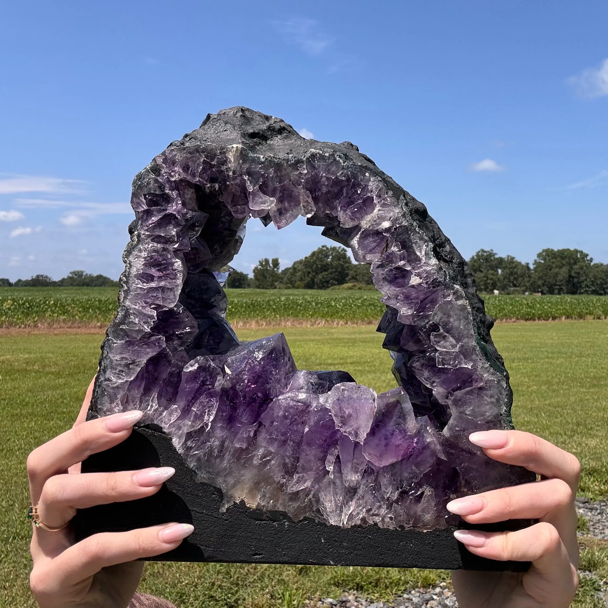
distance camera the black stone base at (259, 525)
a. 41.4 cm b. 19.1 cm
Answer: a.
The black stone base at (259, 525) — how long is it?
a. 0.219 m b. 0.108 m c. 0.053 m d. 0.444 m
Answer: a.
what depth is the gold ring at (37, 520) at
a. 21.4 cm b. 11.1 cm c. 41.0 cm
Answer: c.
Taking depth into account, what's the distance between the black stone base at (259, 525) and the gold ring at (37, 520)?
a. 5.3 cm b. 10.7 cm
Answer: b.
